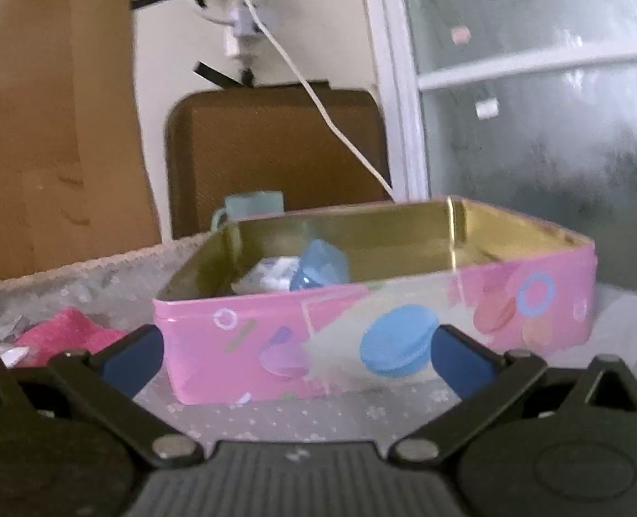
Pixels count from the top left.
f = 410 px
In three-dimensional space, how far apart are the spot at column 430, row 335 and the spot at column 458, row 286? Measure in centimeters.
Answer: approx 3.3cm
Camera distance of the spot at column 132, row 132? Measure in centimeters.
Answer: Roughly 49.1cm.
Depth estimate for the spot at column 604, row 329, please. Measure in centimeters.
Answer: Around 24.3cm.
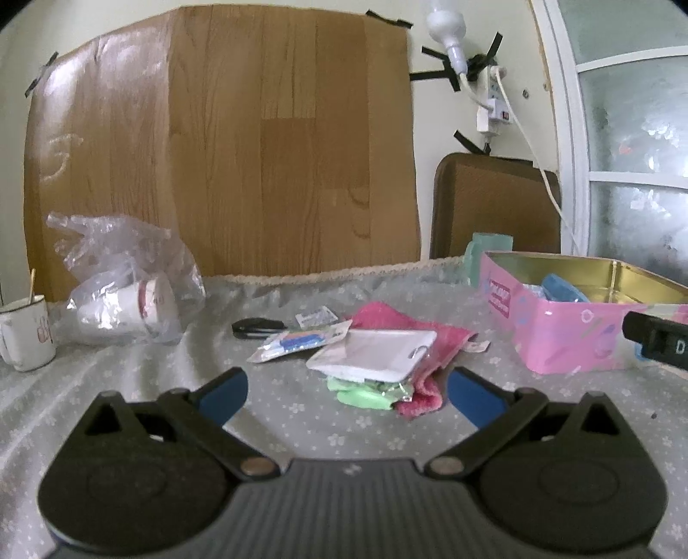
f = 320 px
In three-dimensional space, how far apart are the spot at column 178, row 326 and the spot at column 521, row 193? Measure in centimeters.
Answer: approx 65.0cm
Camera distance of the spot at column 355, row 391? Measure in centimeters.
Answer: Roughly 23.5cm.
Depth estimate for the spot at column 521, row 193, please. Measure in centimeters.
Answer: Around 56.2cm.
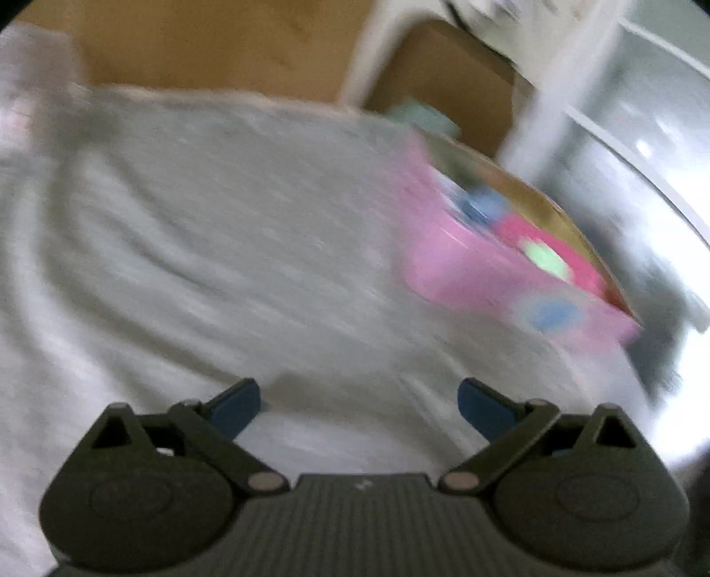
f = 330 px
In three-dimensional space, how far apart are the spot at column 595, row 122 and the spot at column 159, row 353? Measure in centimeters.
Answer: approx 74.6cm
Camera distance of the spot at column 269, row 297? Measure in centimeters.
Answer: Roughly 19.1cm.
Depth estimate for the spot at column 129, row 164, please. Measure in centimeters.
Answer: Around 23.6cm.
